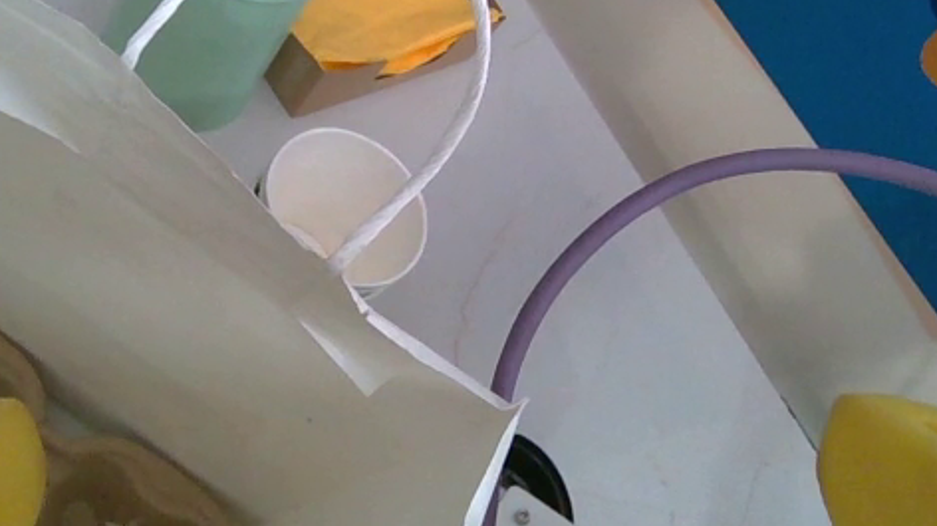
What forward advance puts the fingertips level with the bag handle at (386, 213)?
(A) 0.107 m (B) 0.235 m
(A) 0.107 m
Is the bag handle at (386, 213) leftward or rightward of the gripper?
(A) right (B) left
(B) left
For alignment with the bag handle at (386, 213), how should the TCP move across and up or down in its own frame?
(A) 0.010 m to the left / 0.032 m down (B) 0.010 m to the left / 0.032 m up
(A) 0.010 m to the left / 0.032 m down
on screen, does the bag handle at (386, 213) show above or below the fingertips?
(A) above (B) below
(A) above
